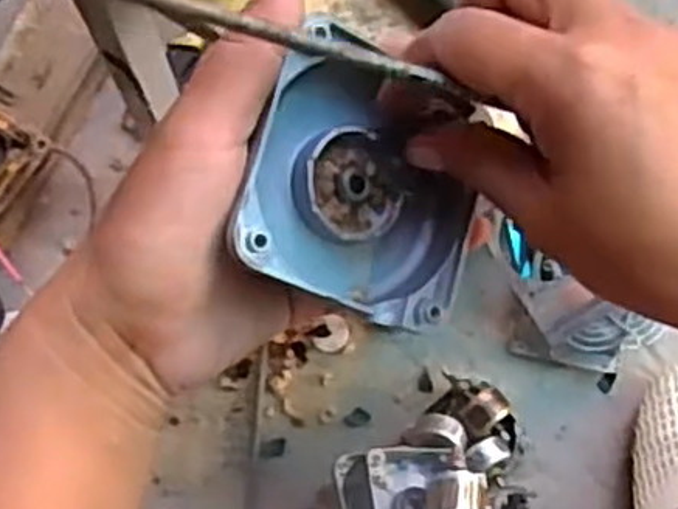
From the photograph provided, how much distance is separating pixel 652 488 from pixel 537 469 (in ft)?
0.360

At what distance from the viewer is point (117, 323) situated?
0.304m

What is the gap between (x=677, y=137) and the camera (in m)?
0.273

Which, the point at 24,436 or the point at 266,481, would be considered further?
the point at 266,481

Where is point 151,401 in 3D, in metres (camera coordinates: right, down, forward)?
(-0.058, 0.046, 0.320)

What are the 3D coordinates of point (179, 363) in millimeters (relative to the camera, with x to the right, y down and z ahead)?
(-49, 35, 322)

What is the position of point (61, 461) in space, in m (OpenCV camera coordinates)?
(-0.081, 0.062, 0.307)

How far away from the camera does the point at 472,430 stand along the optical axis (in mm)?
791

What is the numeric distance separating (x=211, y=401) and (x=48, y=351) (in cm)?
54.6

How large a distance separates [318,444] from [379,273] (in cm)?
50.7

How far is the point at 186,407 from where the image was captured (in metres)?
0.840

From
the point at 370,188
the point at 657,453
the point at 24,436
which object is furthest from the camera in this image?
the point at 657,453

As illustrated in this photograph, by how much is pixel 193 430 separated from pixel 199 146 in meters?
0.580

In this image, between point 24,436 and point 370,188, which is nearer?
point 24,436

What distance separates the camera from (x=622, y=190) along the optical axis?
0.894 feet

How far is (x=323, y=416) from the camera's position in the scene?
83.8 cm

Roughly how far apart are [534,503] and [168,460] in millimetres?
304

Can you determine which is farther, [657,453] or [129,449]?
[657,453]

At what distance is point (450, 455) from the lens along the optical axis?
29.54 inches

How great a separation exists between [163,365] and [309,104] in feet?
0.312

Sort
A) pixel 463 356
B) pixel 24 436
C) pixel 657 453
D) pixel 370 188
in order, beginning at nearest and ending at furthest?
pixel 24 436 < pixel 370 188 < pixel 657 453 < pixel 463 356

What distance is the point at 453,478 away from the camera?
72.0 cm

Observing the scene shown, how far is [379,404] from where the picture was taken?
0.836 metres
